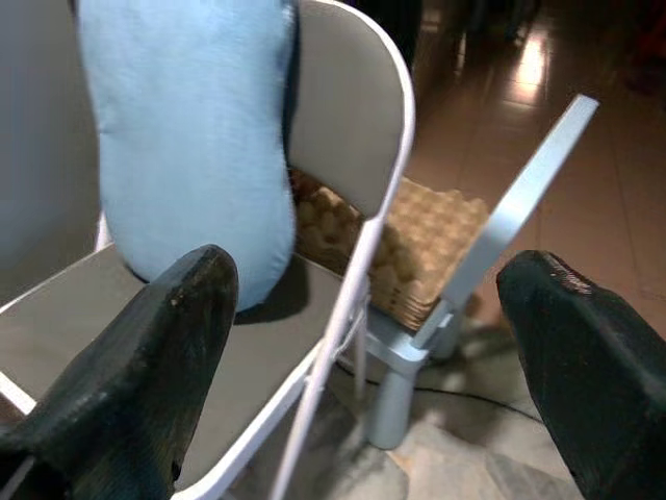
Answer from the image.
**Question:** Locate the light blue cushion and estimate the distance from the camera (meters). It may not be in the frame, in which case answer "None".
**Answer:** (197, 136), 0.459 meters

